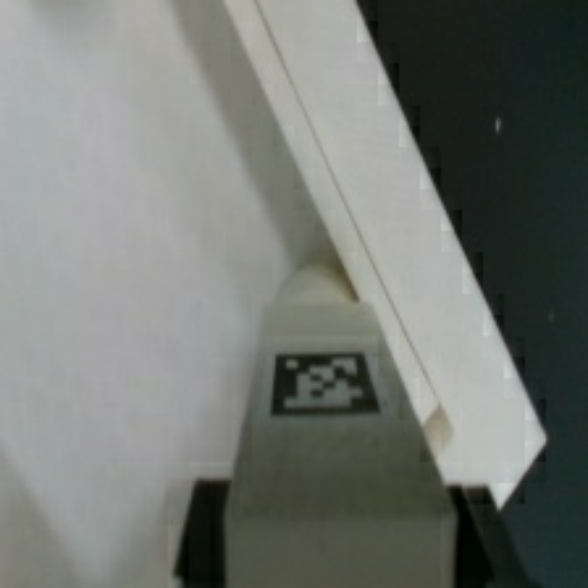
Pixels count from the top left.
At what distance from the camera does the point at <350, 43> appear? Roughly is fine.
Depth: 11 centimetres.
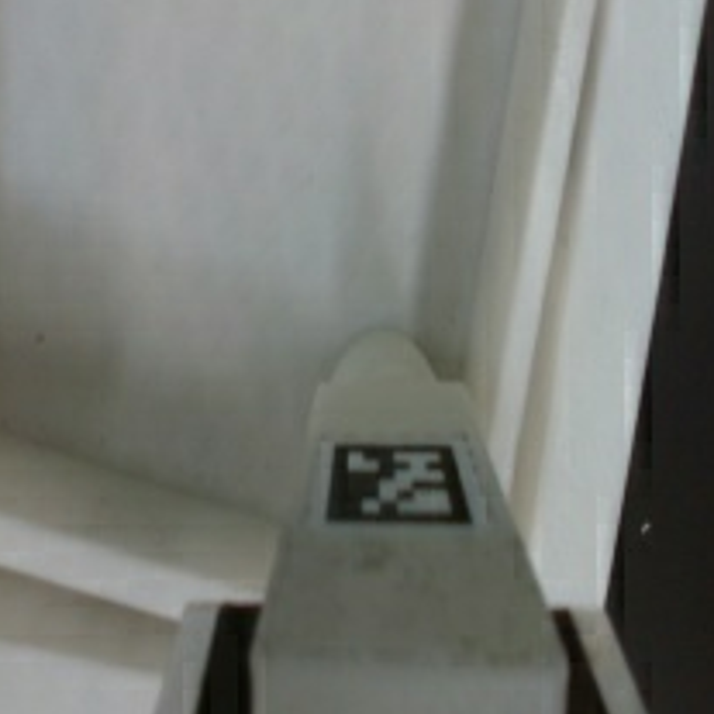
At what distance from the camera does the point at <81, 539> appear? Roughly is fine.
Depth: 12 centimetres.
